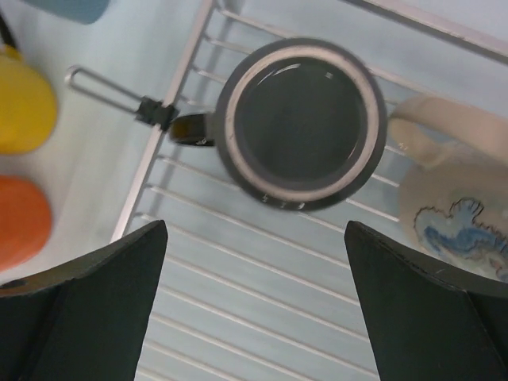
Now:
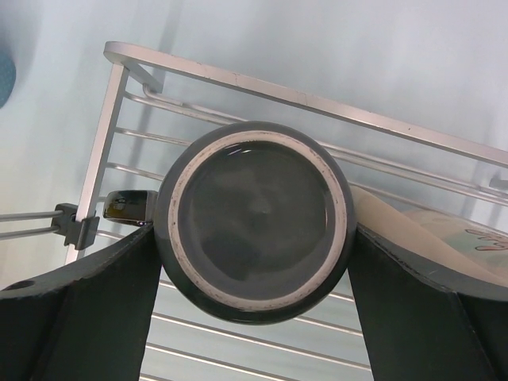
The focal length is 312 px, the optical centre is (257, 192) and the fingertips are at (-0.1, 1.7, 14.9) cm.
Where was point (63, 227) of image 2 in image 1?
[148, 115]
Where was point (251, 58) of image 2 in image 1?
out of view
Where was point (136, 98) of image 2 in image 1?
[223, 9]
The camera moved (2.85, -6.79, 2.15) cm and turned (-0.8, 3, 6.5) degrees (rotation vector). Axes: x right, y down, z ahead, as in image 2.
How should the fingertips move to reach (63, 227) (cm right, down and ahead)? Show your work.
Same point in image 1: (148, 115)
Lens distortion: small
Without the rotation = (148, 115) rotated by (0.8, -3, -6.5) degrees = (120, 123)
Shift in y = 123 - 227 = -104 px
Pixels from centre = 123 - 192 = -69 px
Depth = (focal length * move down - pixels from centre * move ahead) / shift = (312 * (-6.79) - (-69) * 2.15) / (-104) = (-2118.48 - (-148.35)) / (-104) = -1970.13 / (-104) = 18.9 cm
Right of the camera ~ -11.9 cm
Down from the camera ~ 2.2 cm
Offset = (right, down, depth) - fingertips = (-11.9, 2.2, 18.9) - (-0.1, 1.7, 14.9) = (-11.8, 0.5, 4.0) cm
Between the fingers? no
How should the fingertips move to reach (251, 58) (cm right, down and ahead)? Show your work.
Same point in image 1: out of view, so can't triangulate
Estimated depth ~ 24.5 cm
Right of the camera = (x - centre x) * depth / focal length = (251 - 257) * 24.5 / 312 = -0.5 cm
Down from the camera = (y - centre y) * depth / focal length = (58 - 192) * 24.5 / 312 = -10.5 cm
Offset = (right, down, depth) - fingertips = (-0.5, -10.5, 24.5) - (-0.1, 1.7, 14.9) = (-0.4, -12.2, 9.6) cm
Between the fingers? no
